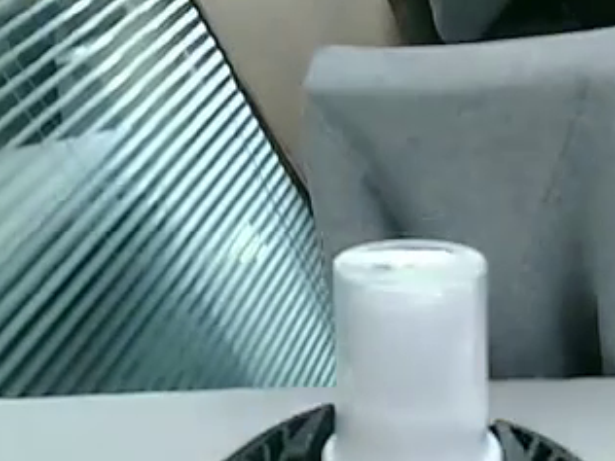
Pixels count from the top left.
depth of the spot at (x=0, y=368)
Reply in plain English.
From where the picture was taken, the spot at (x=0, y=368) is about 85.8cm away.
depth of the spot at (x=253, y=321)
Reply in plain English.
From where the picture was taken, the spot at (x=253, y=321) is about 115.0cm away.
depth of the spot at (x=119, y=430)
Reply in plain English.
From where the picture was taken, the spot at (x=119, y=430) is about 63.1cm away.
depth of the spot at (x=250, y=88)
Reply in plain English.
From where the picture was taken, the spot at (x=250, y=88) is about 103.6cm away.
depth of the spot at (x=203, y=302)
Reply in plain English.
From where the picture was taken, the spot at (x=203, y=302) is about 108.2cm away.
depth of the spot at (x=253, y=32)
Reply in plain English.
From where the picture was taken, the spot at (x=253, y=32) is about 104.9cm away.
